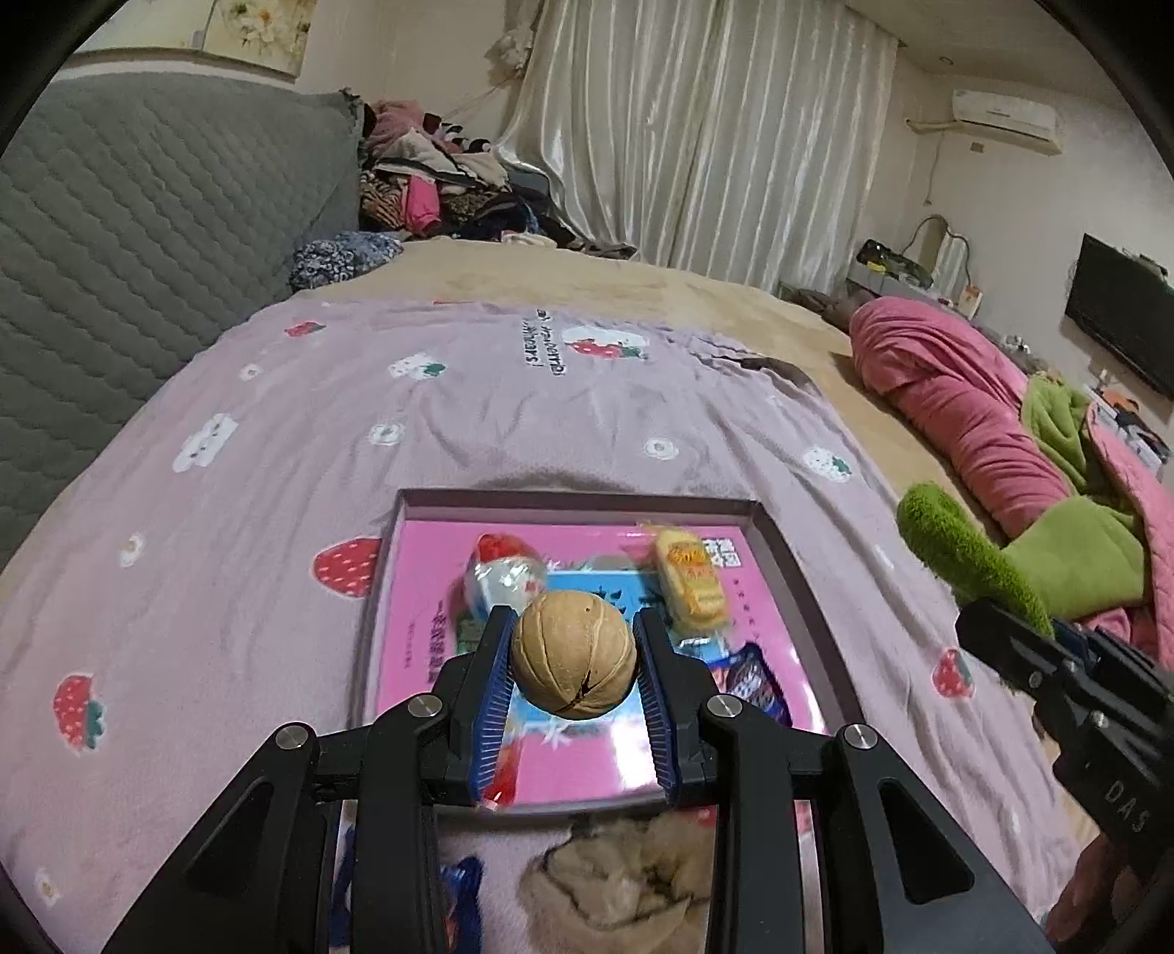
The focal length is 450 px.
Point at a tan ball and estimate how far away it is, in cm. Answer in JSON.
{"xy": [574, 655], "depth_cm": 9.6}
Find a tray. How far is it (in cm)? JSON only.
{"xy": [795, 583], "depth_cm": 32.7}
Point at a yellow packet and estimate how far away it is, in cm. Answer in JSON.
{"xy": [690, 580], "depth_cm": 30.1}
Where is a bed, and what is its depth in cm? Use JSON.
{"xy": [221, 551], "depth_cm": 26.9}
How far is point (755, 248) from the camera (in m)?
2.27
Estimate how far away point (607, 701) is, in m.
0.10
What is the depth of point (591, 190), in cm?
196.3
